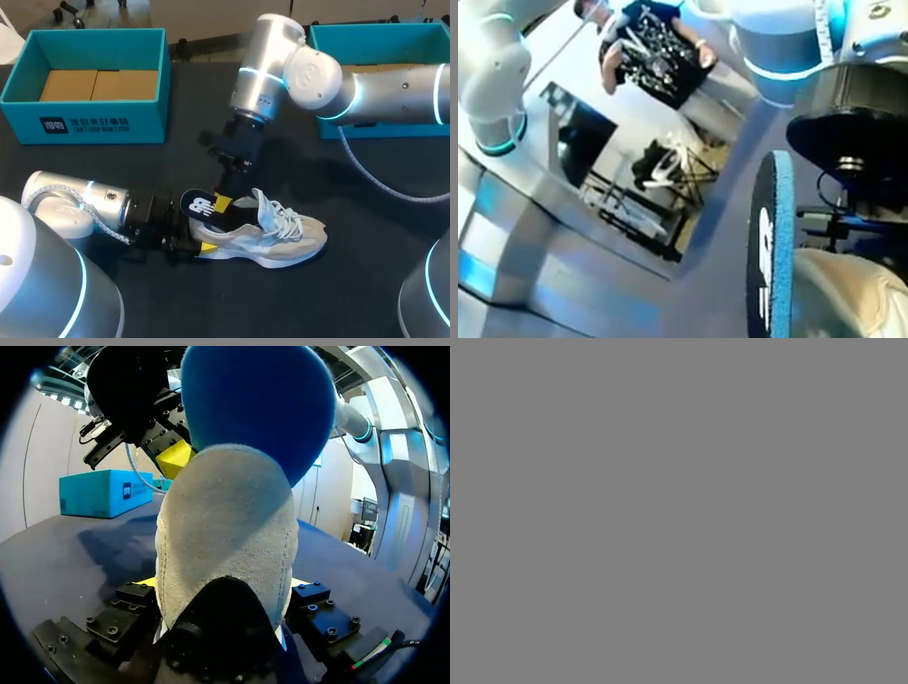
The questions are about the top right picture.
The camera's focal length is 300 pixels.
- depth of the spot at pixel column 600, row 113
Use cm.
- 266 centimetres.
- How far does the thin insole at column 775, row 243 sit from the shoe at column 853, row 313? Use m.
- 0.04 metres.
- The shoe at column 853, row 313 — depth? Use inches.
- 3 inches.
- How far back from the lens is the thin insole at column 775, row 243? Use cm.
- 8 centimetres.
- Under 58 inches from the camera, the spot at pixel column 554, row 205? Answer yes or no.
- Yes.
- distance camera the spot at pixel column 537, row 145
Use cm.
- 59 centimetres.
